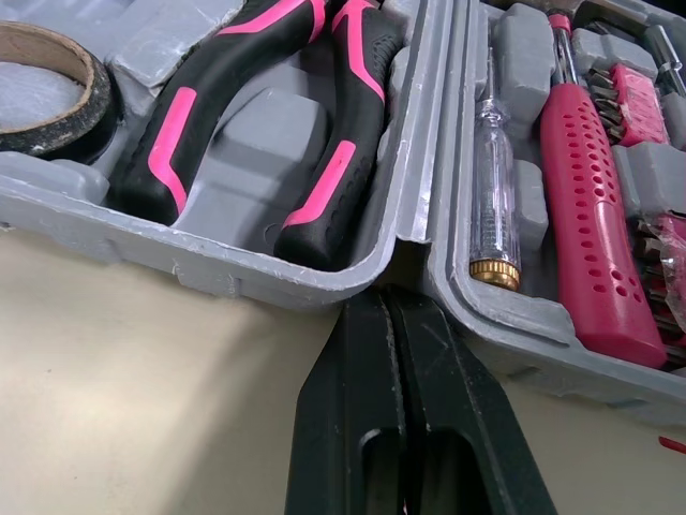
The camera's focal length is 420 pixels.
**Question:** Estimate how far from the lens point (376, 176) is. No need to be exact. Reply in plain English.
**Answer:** The distance between the lens and point (376, 176) is 10 cm.

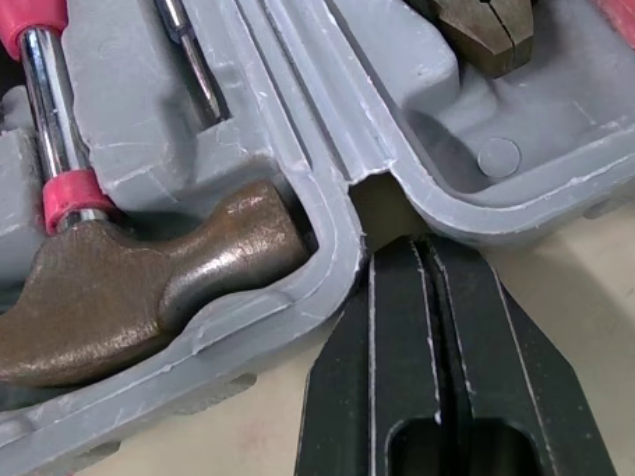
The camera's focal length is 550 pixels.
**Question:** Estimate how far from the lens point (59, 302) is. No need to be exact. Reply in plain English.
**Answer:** The distance between the lens and point (59, 302) is 10 cm.

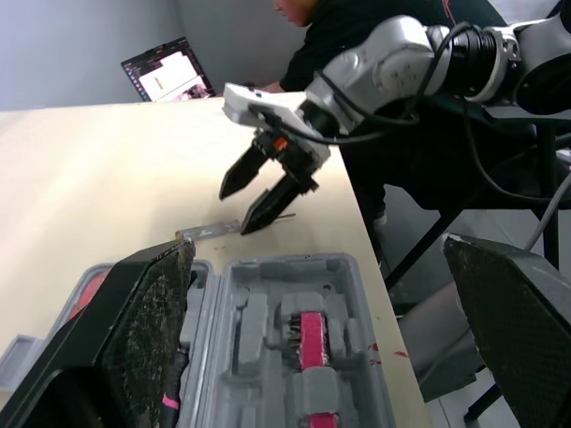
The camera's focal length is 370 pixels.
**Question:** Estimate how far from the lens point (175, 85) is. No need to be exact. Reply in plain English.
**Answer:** The distance between the lens and point (175, 85) is 102 cm.

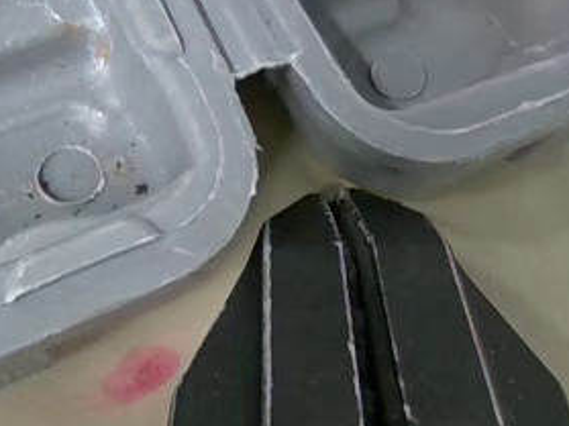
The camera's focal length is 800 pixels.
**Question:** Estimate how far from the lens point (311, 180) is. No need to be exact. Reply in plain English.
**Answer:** The distance between the lens and point (311, 180) is 11 cm.

